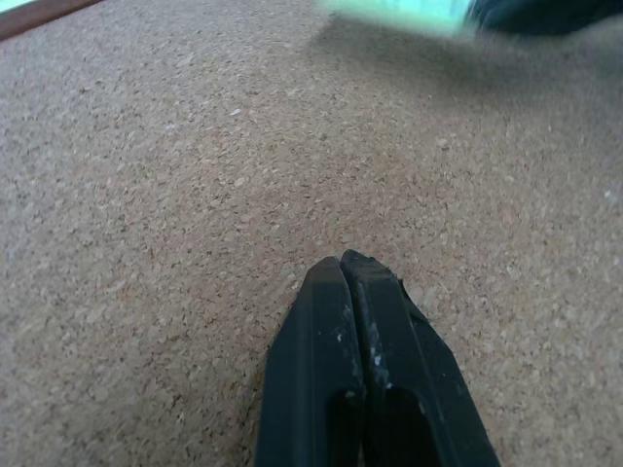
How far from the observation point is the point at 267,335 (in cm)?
9.5

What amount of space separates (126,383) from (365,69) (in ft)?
0.490

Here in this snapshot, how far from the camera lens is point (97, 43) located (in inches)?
6.55

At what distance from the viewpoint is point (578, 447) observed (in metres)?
0.084

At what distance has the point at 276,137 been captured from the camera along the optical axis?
0.137 metres

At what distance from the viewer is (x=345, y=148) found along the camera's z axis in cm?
13.6

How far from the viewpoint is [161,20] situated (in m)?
0.181

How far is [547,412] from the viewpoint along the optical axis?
88 mm

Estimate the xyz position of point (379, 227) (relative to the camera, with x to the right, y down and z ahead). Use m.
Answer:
(0.021, -0.003, 0.117)

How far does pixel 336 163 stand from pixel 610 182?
99mm

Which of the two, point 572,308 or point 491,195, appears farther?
point 491,195

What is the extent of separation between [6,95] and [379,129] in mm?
141

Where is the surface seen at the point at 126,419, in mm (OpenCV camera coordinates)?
(-40, 40, 82)

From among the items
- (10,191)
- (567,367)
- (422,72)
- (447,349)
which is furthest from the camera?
(422,72)

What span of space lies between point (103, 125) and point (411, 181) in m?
0.110

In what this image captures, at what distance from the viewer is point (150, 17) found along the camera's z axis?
0.183 meters

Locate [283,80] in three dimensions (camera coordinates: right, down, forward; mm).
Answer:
(-11, -65, 158)

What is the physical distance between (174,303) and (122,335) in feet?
0.046

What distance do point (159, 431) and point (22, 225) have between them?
2.88 inches

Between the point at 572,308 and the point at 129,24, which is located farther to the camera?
the point at 129,24

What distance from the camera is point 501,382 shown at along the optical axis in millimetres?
92

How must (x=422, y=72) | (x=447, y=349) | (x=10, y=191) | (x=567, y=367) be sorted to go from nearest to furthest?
(x=447, y=349) < (x=567, y=367) < (x=10, y=191) < (x=422, y=72)

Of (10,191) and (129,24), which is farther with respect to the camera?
(129,24)
